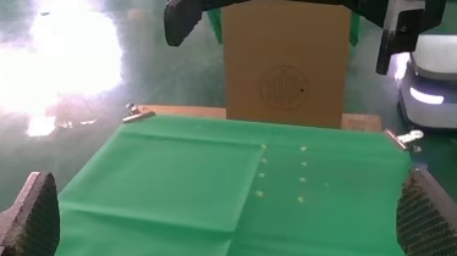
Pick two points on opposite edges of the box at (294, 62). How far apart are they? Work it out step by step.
True size ≈ 39.1 cm
Edge pixels: (223, 56), (346, 67)
Size in the image = √((346 - 223)² + (67 - 56)²) = 123 px
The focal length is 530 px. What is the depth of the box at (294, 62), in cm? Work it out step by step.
Distance from the camera = focal length × true size / size in the image = 530 × 39.1 / 123 = 168.5 cm
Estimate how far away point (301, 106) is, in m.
1.784
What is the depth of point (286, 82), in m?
1.744
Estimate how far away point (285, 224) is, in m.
0.848
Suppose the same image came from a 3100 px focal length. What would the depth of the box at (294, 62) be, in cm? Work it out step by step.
Distance from the camera = focal length × true size / size in the image = 3100 × 39.1 / 123 = 985.4 cm
